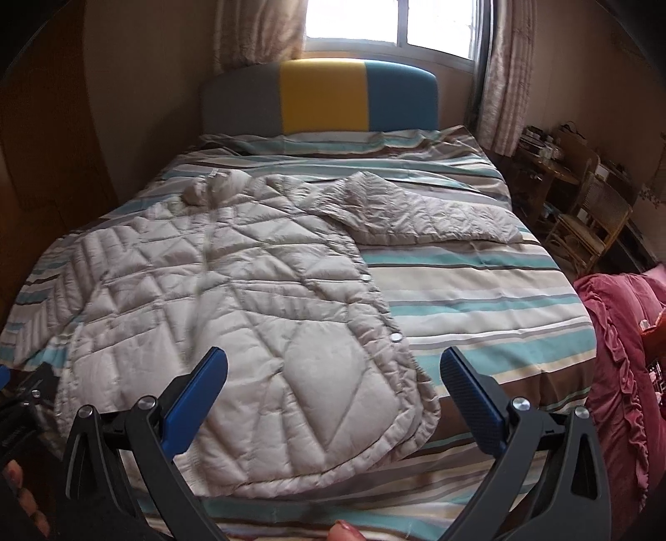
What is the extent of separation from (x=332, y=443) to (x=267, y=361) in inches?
4.07

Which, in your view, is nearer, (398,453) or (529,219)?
(398,453)

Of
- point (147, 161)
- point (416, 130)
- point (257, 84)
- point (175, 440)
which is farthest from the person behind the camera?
point (147, 161)

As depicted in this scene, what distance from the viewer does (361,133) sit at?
100.1 centimetres

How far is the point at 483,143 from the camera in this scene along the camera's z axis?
1.172 metres

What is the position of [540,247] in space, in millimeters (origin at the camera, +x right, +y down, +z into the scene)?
(484, -69, 451)

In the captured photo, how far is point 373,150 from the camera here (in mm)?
967

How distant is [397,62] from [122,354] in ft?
5.289

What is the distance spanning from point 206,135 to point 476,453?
1.300 m

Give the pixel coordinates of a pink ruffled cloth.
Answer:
(620,354)

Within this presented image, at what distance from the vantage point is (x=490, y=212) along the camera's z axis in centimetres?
50.5

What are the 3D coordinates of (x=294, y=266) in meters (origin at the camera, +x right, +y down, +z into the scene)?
(-0.053, -0.014, 0.346)

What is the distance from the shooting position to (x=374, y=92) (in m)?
0.903

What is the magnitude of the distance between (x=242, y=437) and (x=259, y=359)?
8.2 cm

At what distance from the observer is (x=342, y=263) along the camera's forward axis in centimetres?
36.3

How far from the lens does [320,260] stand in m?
0.365

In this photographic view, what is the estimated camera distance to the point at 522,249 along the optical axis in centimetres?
44.0

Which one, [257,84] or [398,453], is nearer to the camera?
[398,453]
